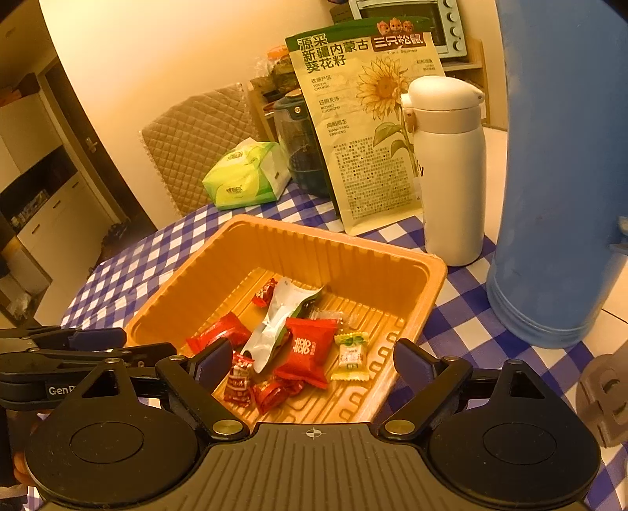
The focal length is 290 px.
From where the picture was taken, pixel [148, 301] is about 302mm away.
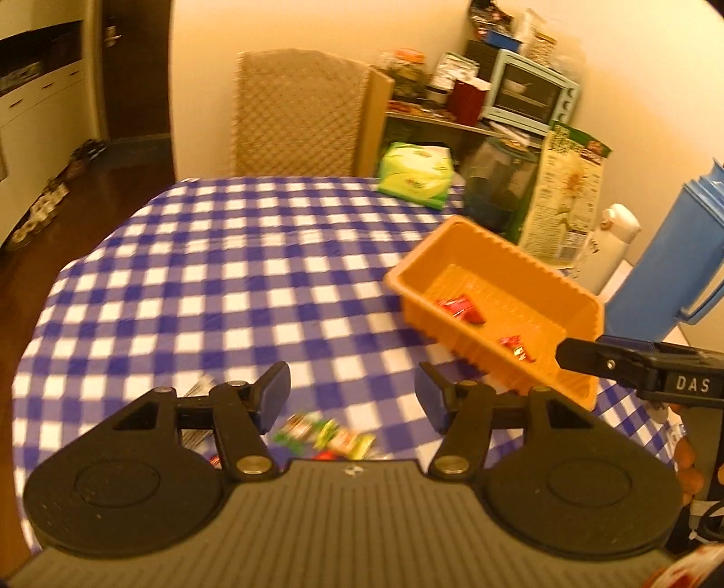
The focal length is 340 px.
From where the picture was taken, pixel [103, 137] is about 2219mm away.
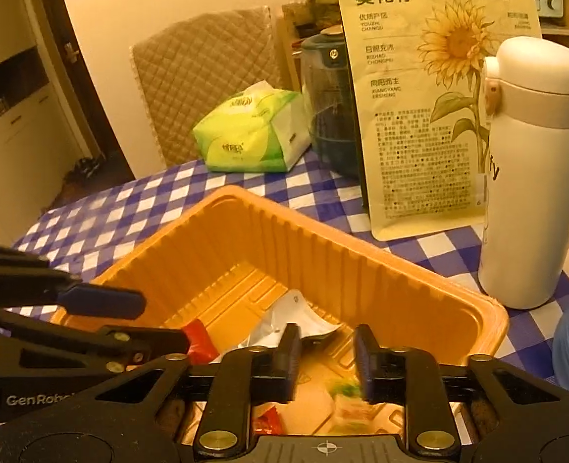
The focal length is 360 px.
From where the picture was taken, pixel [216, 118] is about 476mm away.
